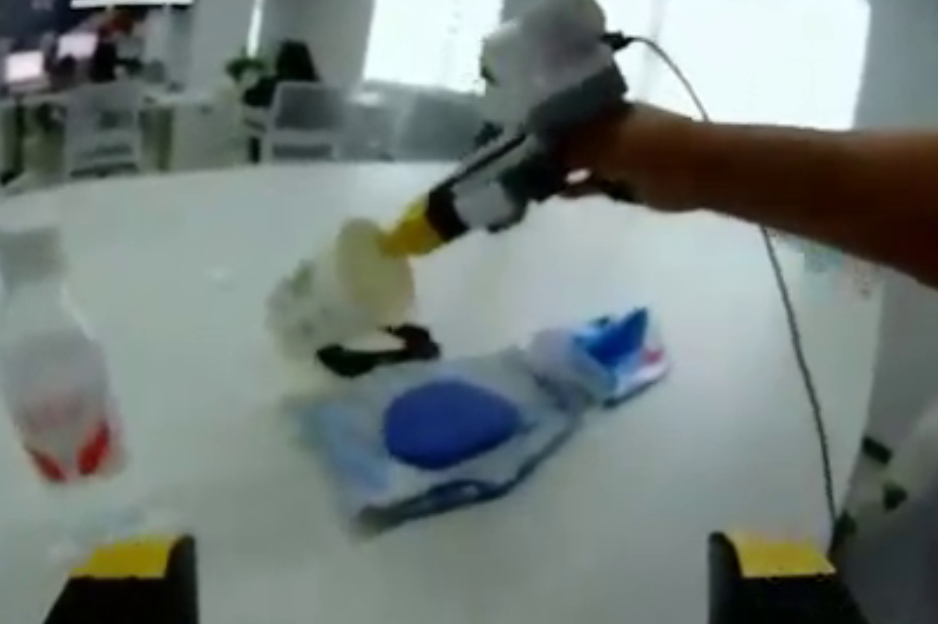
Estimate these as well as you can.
Side to side, the width of the white paper cup is about 5.9 cm.
The white paper cup lies at roughly 28.5 cm from the camera.
The longest side of the white paper cup is approximately 9.5 cm.
